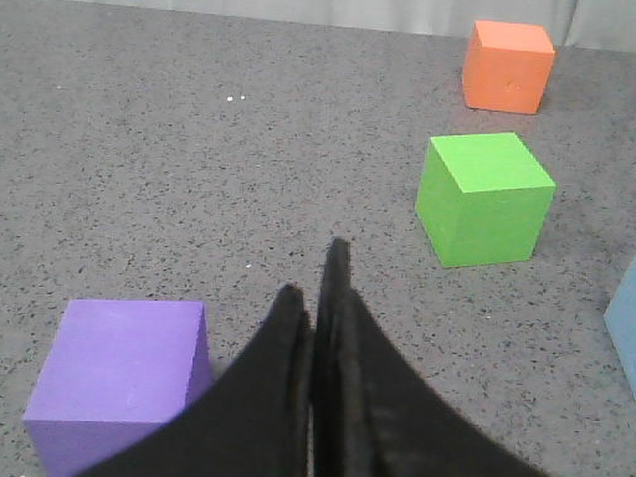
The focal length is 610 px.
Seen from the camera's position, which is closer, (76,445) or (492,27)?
(76,445)

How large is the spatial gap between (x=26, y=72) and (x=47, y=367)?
0.391m

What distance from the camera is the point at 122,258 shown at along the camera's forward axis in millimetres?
381

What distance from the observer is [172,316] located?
0.902 feet

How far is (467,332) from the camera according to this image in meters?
0.354

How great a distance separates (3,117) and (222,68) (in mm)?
194

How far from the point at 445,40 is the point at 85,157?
0.402 meters

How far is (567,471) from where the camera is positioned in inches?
11.68

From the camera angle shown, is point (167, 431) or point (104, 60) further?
point (104, 60)

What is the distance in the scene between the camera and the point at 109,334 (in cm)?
26.6

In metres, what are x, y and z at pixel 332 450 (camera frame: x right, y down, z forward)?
(0.002, 0.030, 0.089)

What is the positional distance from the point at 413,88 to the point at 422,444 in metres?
0.531

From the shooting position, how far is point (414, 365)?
1.100ft

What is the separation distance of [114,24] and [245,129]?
0.247 m

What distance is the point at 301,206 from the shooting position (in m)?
0.429

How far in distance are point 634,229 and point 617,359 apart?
12.5 centimetres

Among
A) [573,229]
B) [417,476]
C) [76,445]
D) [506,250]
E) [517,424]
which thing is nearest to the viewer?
[417,476]

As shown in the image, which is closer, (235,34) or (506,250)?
(506,250)

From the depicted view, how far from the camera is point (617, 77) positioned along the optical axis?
1.998ft

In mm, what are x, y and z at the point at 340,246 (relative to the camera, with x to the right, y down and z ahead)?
(5, 2, 132)

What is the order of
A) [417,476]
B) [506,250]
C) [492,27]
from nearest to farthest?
[417,476] → [506,250] → [492,27]

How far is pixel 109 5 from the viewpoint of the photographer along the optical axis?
2.199 feet

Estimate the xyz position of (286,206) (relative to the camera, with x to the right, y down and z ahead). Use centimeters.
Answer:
(-2.2, -2.2, 42.8)
